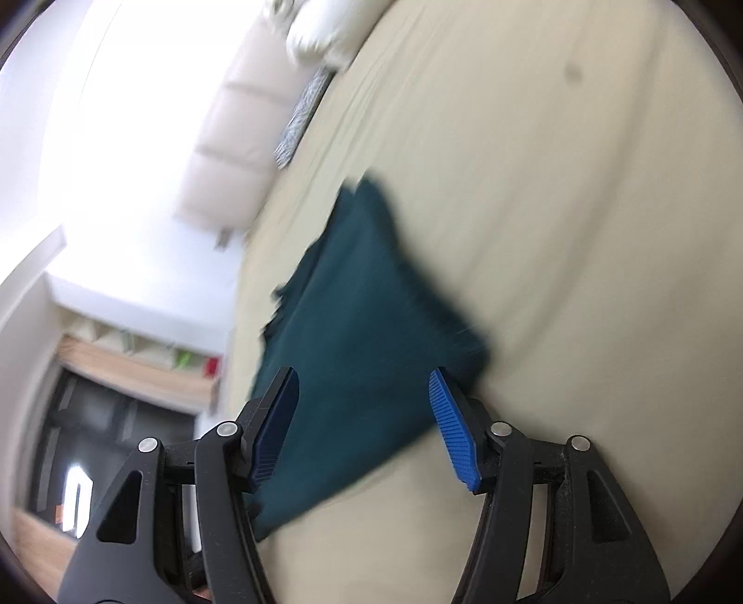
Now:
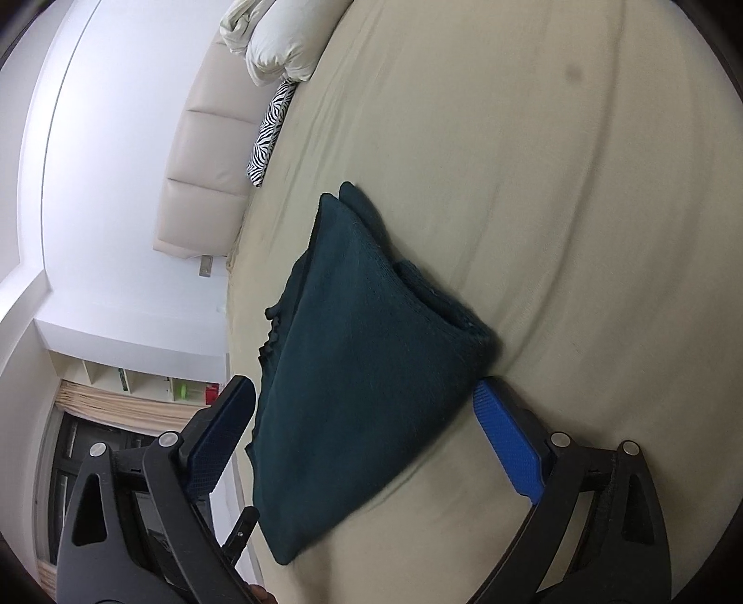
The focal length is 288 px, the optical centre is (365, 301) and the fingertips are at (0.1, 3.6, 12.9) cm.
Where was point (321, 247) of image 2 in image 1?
[334, 236]
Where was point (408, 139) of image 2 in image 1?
[433, 137]
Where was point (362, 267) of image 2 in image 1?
[370, 262]
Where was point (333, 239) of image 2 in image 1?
[347, 230]
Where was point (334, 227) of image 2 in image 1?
[349, 219]
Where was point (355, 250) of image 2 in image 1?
[365, 244]
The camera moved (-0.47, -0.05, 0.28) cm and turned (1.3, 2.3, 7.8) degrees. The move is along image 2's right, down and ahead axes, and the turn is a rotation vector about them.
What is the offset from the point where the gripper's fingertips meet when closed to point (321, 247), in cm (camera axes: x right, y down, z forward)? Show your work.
Match in image 1: (334, 236)
Lens distortion: small
With the camera's turn undone = (334, 236) rotated by (-1.3, -2.3, -7.8) degrees = (314, 248)
Shift in x = 314 - 321 = -7 px, too small to triangulate
Estimated depth ≈ 27.9 cm
Right of the camera ≈ -4.4 cm
Down from the camera ≈ -5.3 cm
From the fingertips = (right, down, depth) - fingertips = (-4.4, -5.3, 27.9) - (0.1, 3.6, 12.9) = (-4.5, -8.9, 15.0) cm
Is that point where the fingertips would close? no
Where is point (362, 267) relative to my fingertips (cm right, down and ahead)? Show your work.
Match in image 1: (370, 262)
Lens distortion: small
With the camera's turn undone = (370, 262) rotated by (-1.3, -2.3, -7.8) degrees = (354, 269)
Shift in x = 354 - 362 = -8 px, too small to triangulate
Estimated depth ≈ 20.4 cm
Right of the camera = (x - centre x) * depth / focal length = (362 - 365) * 20.4 / 288 = -0.2 cm
Down from the camera = (y - centre y) * depth / focal length = (267 - 301) * 20.4 / 288 = -2.4 cm
From the fingertips = (right, down, depth) - fingertips = (-0.2, -2.4, 20.4) - (0.1, 3.6, 12.9) = (-0.3, -6.0, 7.5) cm
Is that point where the fingertips would close? no
